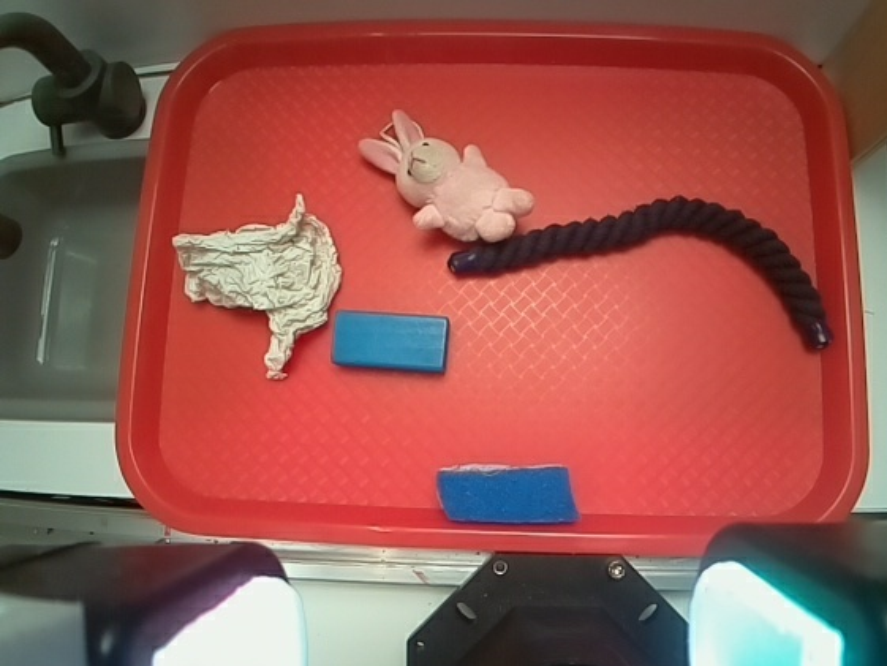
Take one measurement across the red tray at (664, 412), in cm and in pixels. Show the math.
True size ≈ 42.5 cm
Opposite edges: (133, 277), (860, 296)
Size in the image = √((860 − 133)² + (296 − 277)²) = 727 px
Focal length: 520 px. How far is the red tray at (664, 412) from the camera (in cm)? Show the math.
Depth = focal length × true size / size in the image = 520 × 42.5 / 727 = 30.4 cm
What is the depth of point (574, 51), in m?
0.312
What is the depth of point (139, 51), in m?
0.322
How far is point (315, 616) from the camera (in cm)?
29.1
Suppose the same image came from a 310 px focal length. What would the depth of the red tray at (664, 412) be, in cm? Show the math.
Depth = focal length × true size / size in the image = 310 × 42.5 / 727 = 18.1 cm
